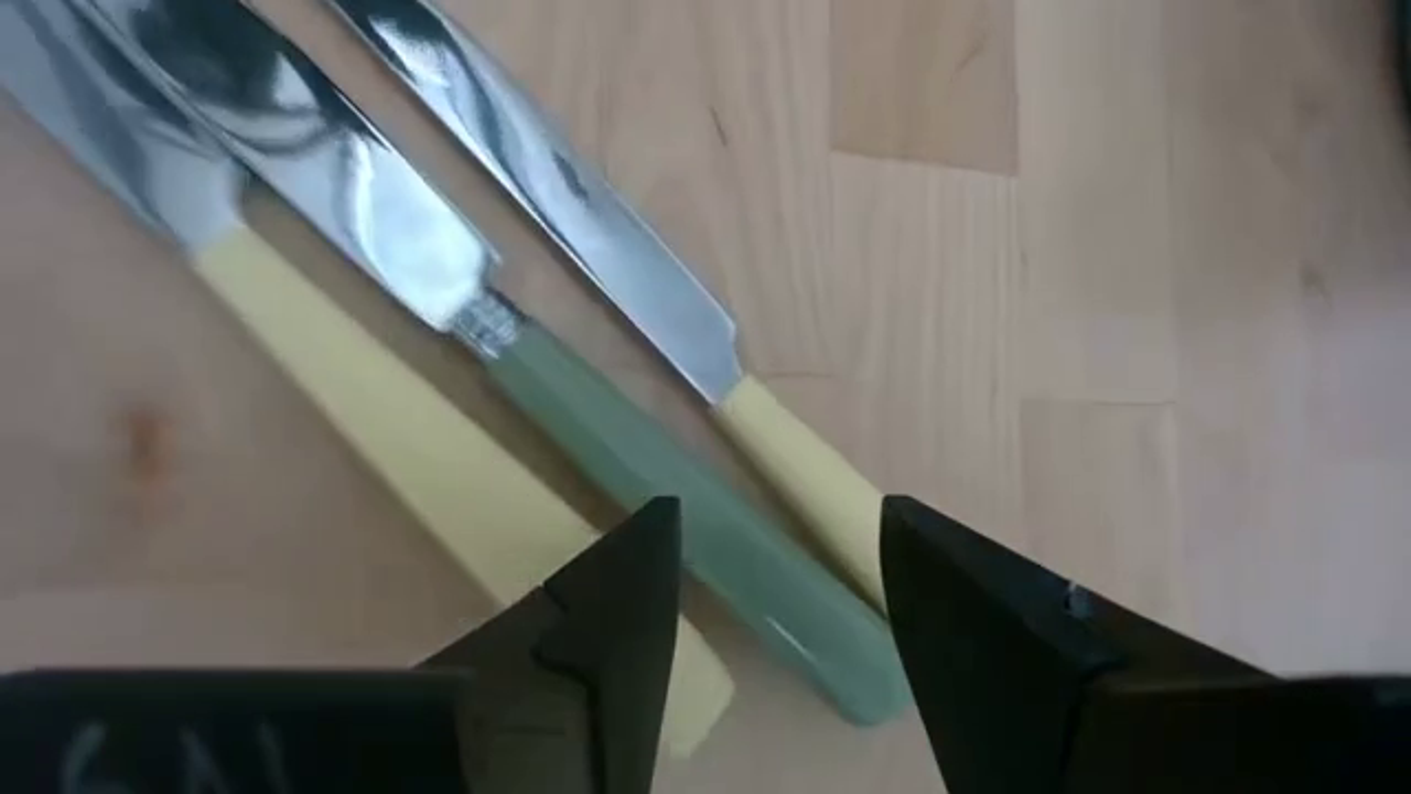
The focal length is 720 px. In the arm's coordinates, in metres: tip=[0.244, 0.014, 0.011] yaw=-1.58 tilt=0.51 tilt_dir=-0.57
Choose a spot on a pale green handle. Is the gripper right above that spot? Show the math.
Pale green handle: pixel (702, 514)
Going straight down, the gripper lands at: (743, 512)
Gap right in the image ≈ -0.008 m
Gap up in the image ≈ 0.000 m
Image right, in the arm's axes = (cos(yaw), sin(yaw)) = (cos(-1.58), sin(-1.58)) = (-0.009, -1.000)
Image up, in the arm's axes = (-sin(yaw), cos(yaw)) = (1.000, -0.009)
Move = gap right * image right + gap up * image up = -0.008 * (-0.009, -1.000) + 0.000 * (1.000, -0.009) = (0.000, 0.008) m
New position = tip + move = (0.244, 0.014) + (0.000, 0.008) = (0.244, 0.022) m
Distance to move = sqrt(0.000^2 + 0.008^2) = 0.008 m
Lined up (within 0.02 m)? 0.008 < 0.02, so yes
